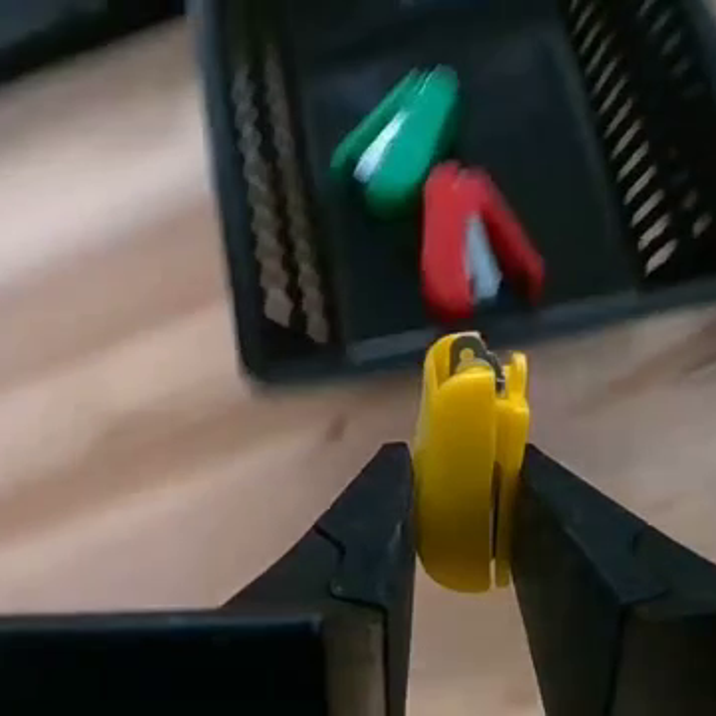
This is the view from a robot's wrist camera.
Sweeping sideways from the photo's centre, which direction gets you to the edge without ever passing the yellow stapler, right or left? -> Left
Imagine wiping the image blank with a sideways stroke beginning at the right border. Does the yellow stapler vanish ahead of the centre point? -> Yes
